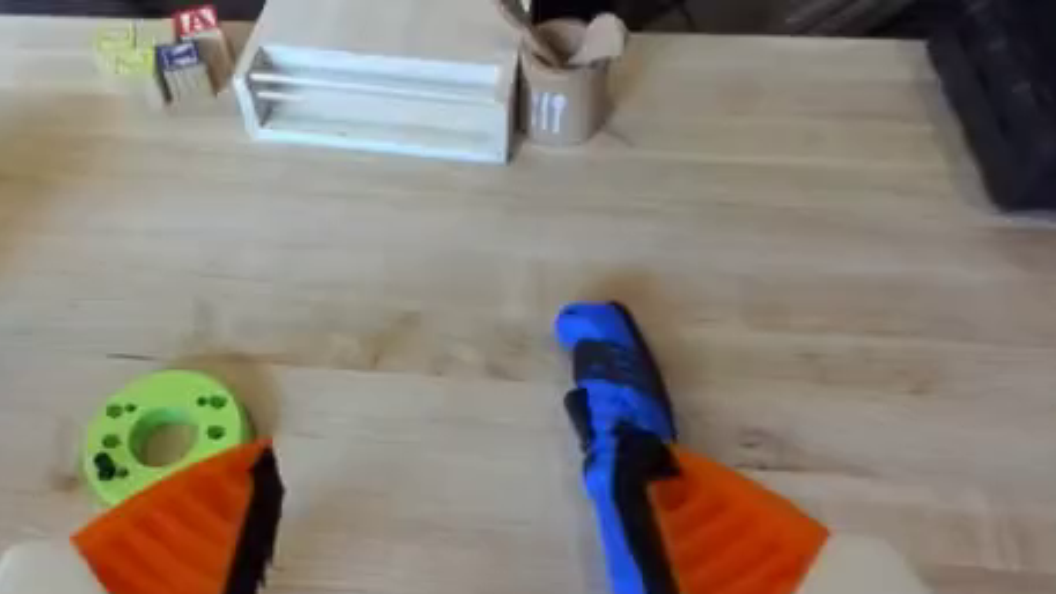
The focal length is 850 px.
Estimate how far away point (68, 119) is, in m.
0.620
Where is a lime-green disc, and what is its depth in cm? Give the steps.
Position in the image: (181, 401)
Edges: (83, 461), (229, 393)
Apparent span = sqrt((229 - 83)^2 + (461 - 393)^2) = 161 px
Actual span ≈ 8.6 cm
Depth = focal length * actual span / apparent span = 850 * 8.6 / 161 = 45.4 cm
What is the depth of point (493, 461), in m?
0.469
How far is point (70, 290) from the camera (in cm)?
54.1
